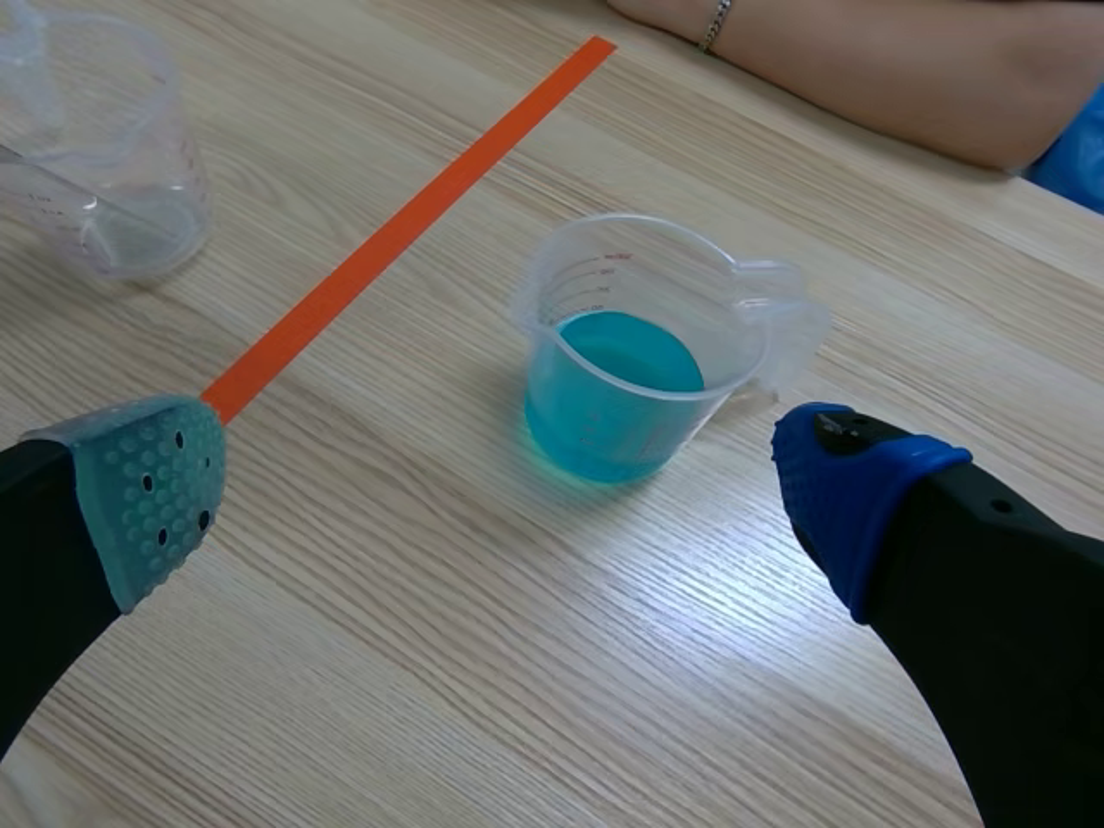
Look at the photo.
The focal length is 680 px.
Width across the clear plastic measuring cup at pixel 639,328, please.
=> 0.107 m
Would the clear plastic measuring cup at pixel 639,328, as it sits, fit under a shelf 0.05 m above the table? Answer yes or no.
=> no
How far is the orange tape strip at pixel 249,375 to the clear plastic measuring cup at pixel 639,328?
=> 0.184 m
